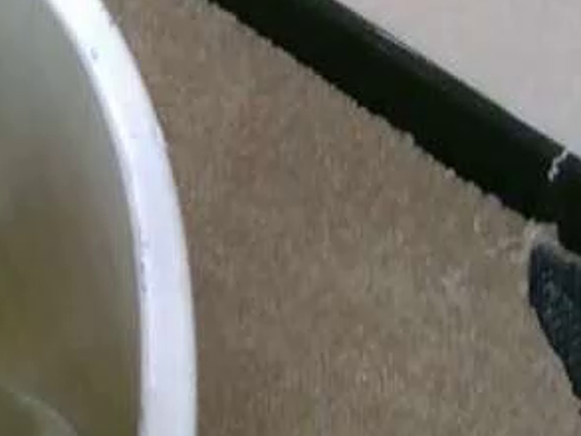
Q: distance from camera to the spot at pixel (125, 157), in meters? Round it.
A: Roughly 0.14 m
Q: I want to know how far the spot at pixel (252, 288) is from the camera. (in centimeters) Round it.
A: Roughly 43 cm
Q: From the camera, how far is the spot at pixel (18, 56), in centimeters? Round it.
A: Roughly 18 cm
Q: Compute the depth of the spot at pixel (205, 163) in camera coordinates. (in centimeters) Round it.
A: Roughly 46 cm
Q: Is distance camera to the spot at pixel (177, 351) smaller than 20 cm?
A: Yes
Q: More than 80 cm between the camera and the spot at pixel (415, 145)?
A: No
